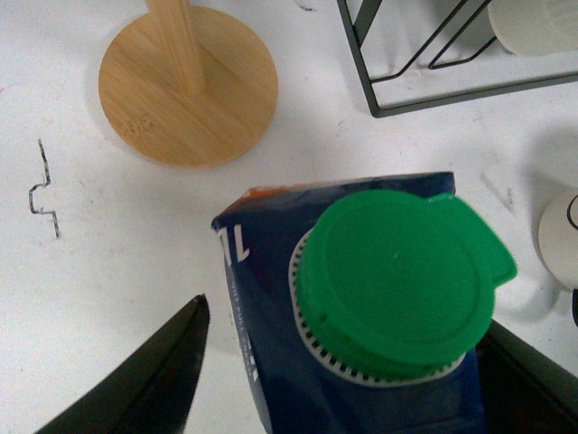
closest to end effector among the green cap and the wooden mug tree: the green cap
